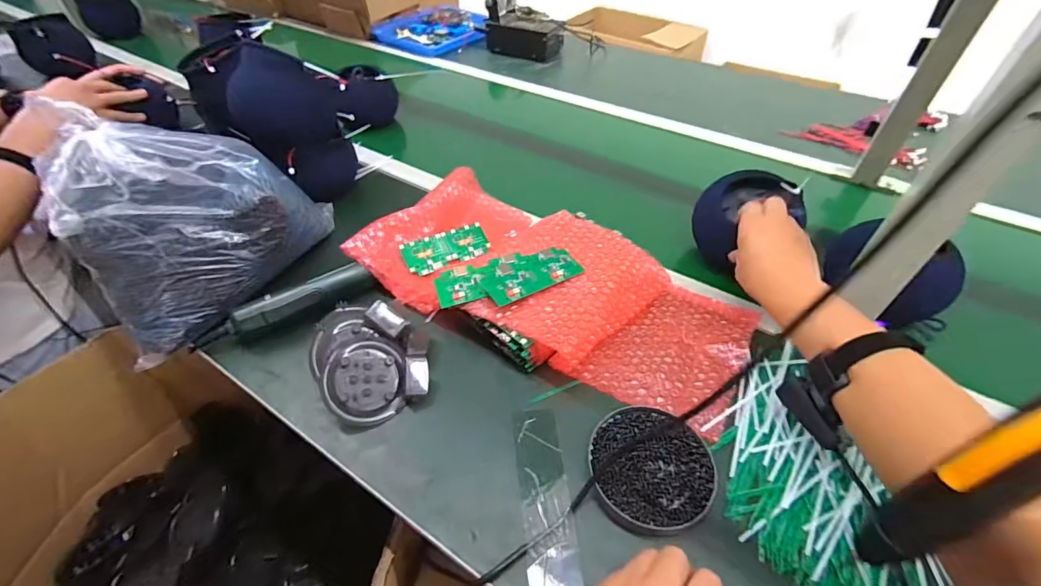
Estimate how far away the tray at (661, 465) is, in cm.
41.9
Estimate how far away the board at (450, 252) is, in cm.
59.9
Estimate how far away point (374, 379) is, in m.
0.453
